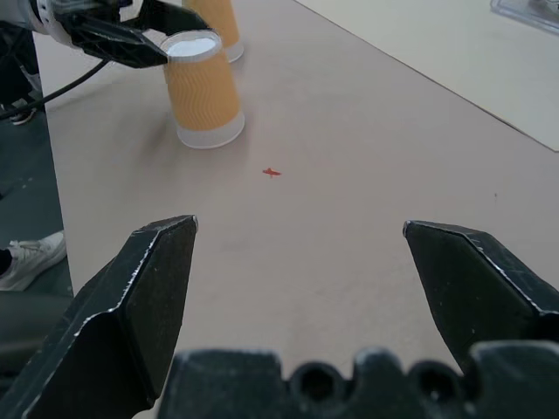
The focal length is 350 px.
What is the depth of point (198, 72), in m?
0.286
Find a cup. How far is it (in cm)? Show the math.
Pixel: (198, 76)
Opposite edges: (190, 31), (215, 146)
Size in the image = √((215 − 190)² + (146 − 31)²) = 118 px
Physical size ≈ 10.3 cm
Depth = focal length × physical size ÷ size in the image = 350 × 10.3 ÷ 118 = 30.6 cm
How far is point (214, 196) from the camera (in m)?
0.302
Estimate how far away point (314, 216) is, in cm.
27.8
